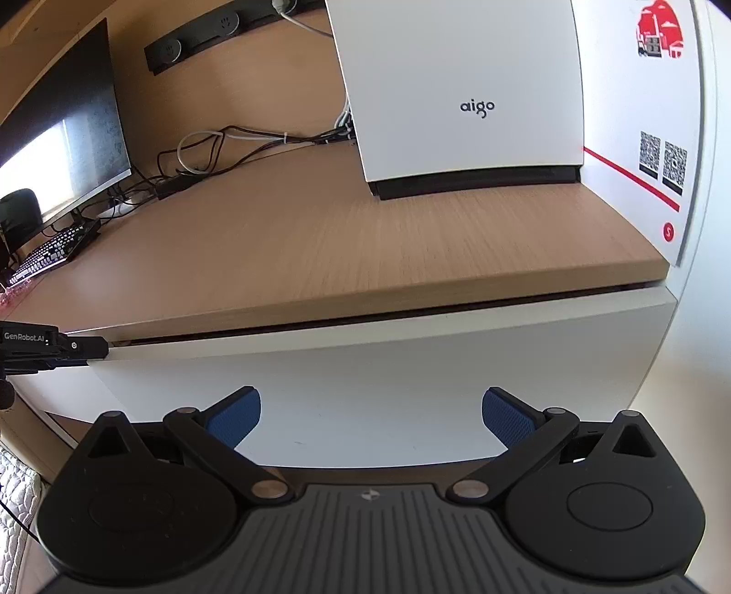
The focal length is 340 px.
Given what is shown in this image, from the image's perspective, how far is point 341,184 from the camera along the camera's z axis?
1.189 feet

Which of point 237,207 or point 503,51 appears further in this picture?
point 237,207

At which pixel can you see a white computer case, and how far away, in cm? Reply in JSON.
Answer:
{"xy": [462, 92], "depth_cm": 22.5}

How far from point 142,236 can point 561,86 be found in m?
0.540

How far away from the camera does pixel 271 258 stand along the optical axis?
24.9 centimetres

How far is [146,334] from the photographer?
0.221 metres

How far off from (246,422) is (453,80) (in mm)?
271

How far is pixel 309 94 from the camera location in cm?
56.5

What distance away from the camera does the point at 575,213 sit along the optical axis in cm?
21.9

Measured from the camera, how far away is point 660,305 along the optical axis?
153 millimetres

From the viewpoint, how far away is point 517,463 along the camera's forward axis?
6.4 centimetres

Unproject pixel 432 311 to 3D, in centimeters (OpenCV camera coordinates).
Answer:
(3.5, 0.0, 19.3)

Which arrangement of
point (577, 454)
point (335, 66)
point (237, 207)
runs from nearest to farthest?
point (577, 454)
point (237, 207)
point (335, 66)

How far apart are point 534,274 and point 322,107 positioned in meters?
0.591

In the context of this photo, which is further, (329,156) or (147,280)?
(329,156)

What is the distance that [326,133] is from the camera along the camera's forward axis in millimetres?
606

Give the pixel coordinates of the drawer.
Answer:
(365,392)

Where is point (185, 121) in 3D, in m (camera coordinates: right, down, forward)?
(-0.414, -0.425, 0.589)

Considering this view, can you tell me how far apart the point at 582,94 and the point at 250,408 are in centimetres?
32.7
